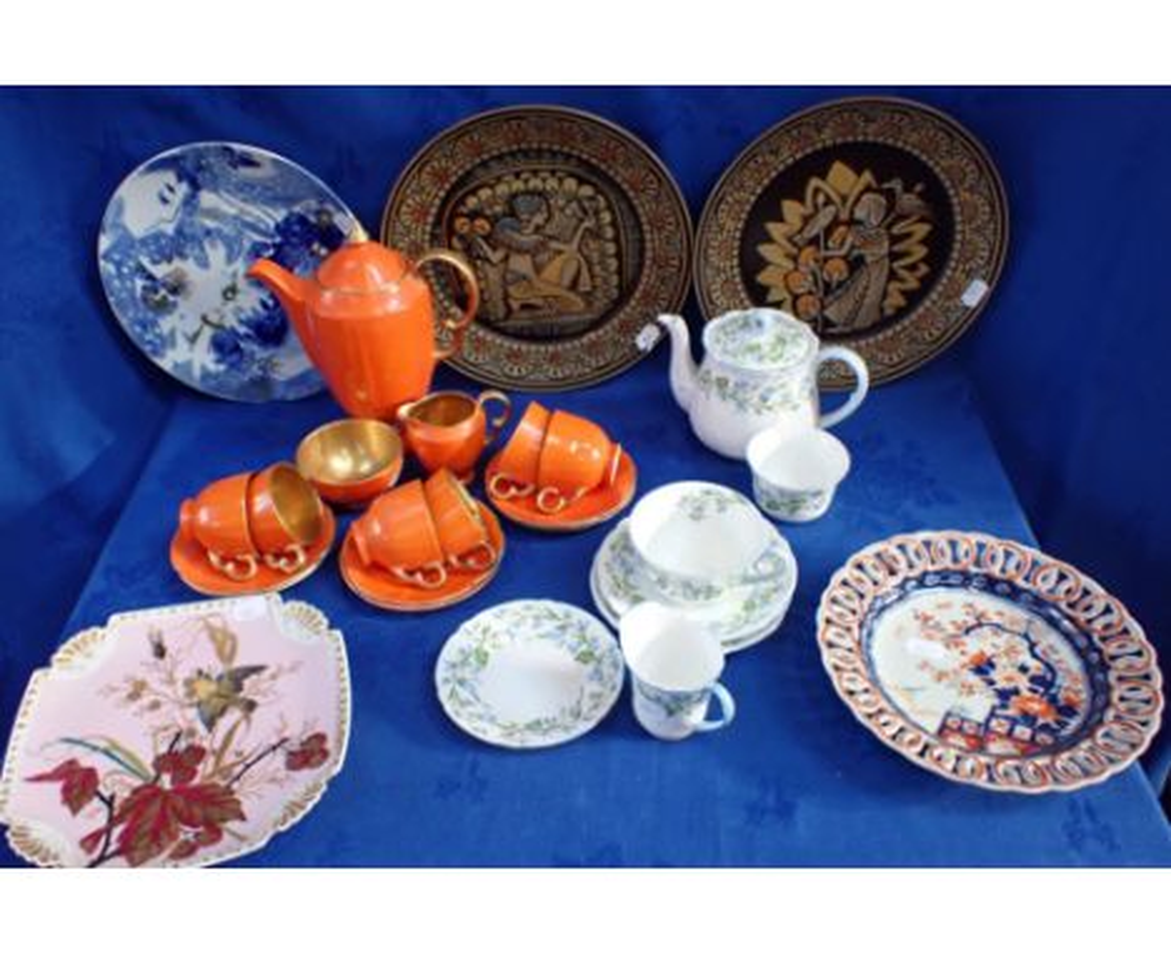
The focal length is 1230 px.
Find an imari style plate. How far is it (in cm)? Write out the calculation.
Location: (989, 661)
Edge pixels: (821, 596), (1157, 729)
Apparent size = √((1157 - 821)² + (729 - 596)²) = 361 px
True size ≈ 27.9 cm
Depth = focal length × true size / apparent size = 1230 × 27.9 / 361 = 95.1 cm
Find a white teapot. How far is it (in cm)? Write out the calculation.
Location: (751, 376)
Edge pixels: (639, 344), (869, 384)
Apparent size = √((869 - 639)² + (384 - 344)²) = 233 px
True size ≈ 20.4 cm
Depth = focal length × true size / apparent size = 1230 × 20.4 / 233 = 107.7 cm
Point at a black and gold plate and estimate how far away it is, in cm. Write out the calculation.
Location: (859, 231)
Edge pixels: (699, 231), (1007, 231)
Apparent size = 1007 - 699 = 308 px
True size ≈ 28.7 cm
Depth = focal length × true size / apparent size = 1230 × 28.7 / 308 = 114.6 cm
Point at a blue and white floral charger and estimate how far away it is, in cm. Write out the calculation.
Location: (208, 264)
Edge pixels: (206, 143), (228, 396)
Apparent size = √((228 - 206)² + (396 - 143)²) = 254 px
True size ≈ 23.9 cm
Depth = focal length × true size / apparent size = 1230 × 23.9 / 254 = 115.7 cm
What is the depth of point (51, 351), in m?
1.131
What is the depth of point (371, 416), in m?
1.131
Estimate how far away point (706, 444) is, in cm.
114.4
